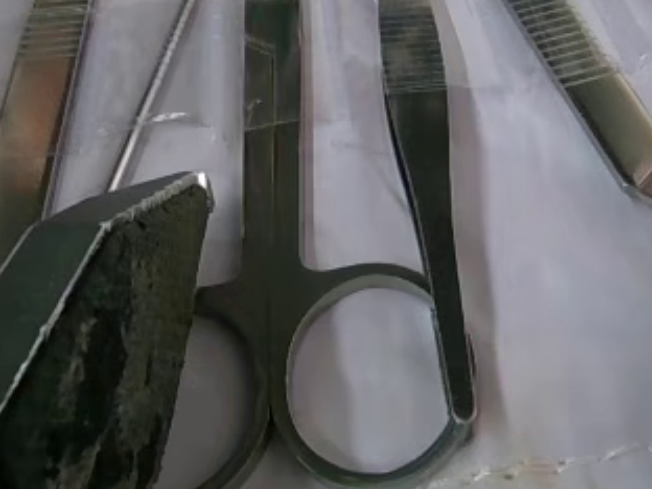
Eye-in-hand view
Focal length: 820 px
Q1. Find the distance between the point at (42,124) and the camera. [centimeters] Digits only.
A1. 12.1

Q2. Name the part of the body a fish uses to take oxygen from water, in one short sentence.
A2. A fish uses its gills to take oxygen from water.

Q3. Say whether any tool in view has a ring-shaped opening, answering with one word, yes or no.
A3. Yes

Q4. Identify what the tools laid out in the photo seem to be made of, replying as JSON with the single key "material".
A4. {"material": "metal"}

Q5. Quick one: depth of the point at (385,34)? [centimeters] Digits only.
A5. 12.4

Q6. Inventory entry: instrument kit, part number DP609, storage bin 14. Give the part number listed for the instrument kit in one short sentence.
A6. The part number is DP609.

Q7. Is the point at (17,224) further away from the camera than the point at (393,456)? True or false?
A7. true

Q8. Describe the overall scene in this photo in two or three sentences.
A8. Several slender tools lie side by side on a pale surface, apparently under clear plastic. One in the middle has round finger loops like scissors, and others have flat handles with ridged grips. A dark, worn, angular gripper finger juts in from the lower left.

